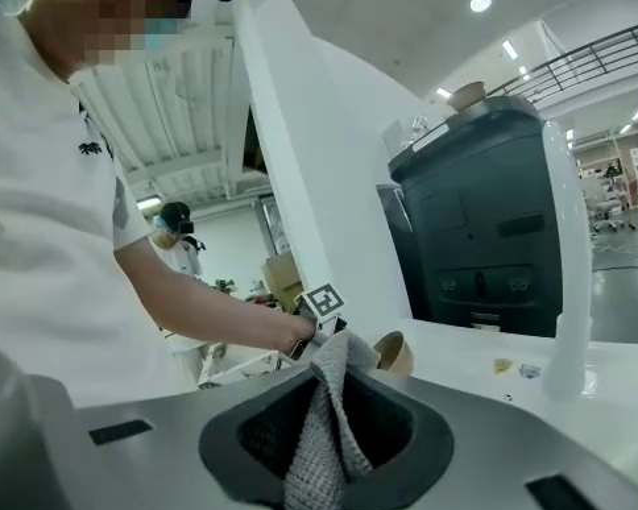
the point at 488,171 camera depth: 40 centimeters.
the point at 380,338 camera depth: 54 centimeters.
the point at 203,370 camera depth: 63 centimeters.
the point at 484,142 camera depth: 39 centimeters.
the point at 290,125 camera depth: 52 centimeters.
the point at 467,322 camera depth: 55 centimeters.
